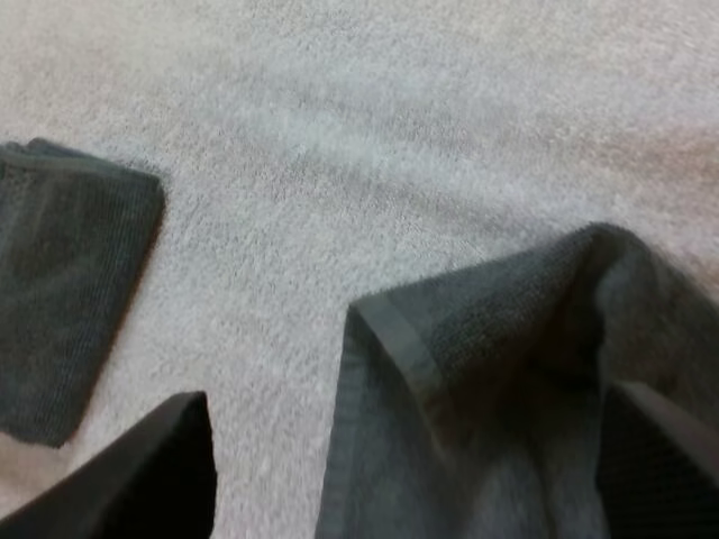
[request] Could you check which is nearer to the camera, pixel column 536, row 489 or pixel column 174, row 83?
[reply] Pixel column 536, row 489
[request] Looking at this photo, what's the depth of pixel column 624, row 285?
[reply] 273 mm
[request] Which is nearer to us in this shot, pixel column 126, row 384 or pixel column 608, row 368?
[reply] Pixel column 608, row 368
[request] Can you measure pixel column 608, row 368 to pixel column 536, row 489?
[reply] 58 mm
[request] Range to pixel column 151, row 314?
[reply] 377 mm
